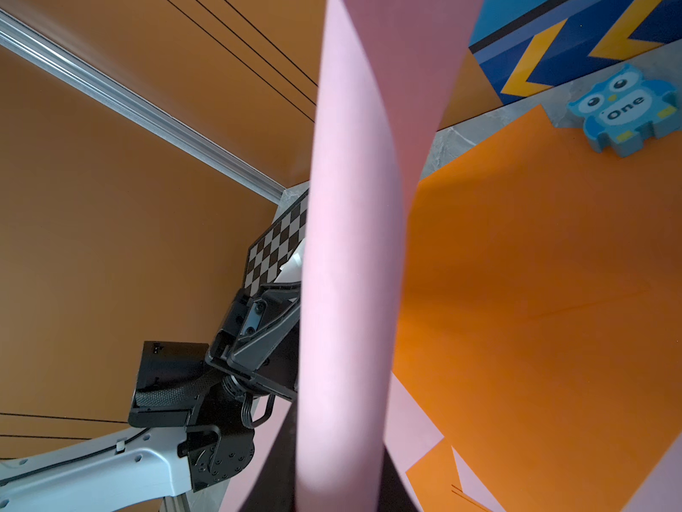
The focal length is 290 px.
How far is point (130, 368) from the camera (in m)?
0.656
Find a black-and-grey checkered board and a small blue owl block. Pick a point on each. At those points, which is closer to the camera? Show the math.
Black-and-grey checkered board: pixel (273, 249), depth ≈ 63.9 cm
Small blue owl block: pixel (628, 109), depth ≈ 23.7 cm
Compare the depths: 23.7 < 63.9
Closer to the camera: small blue owl block
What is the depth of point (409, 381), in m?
0.315
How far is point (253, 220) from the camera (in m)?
0.829
